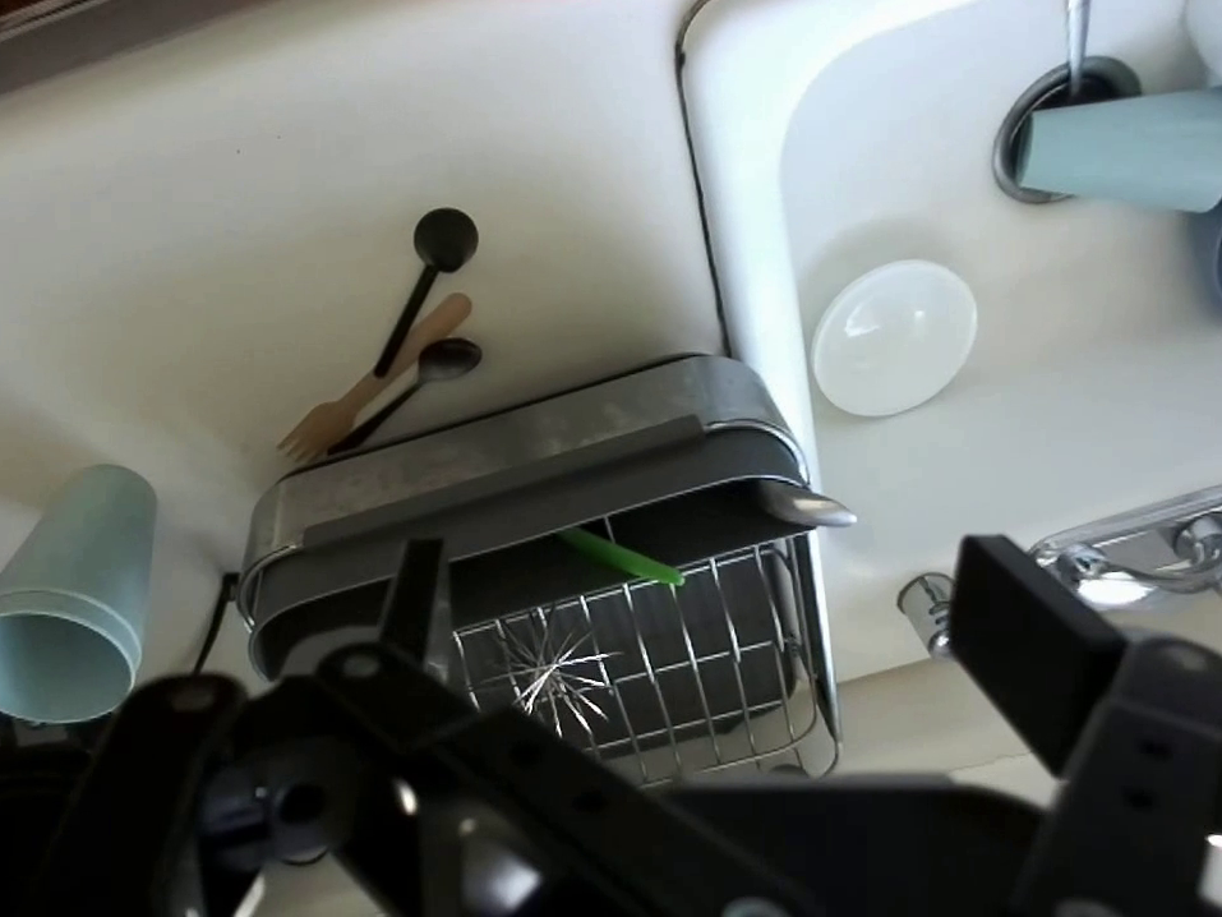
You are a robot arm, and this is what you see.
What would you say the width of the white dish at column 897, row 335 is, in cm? Around 13.9 cm.
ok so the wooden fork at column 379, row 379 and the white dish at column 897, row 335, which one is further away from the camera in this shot The white dish.
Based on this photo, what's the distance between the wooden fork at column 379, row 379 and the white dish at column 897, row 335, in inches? Around 17.6 in.
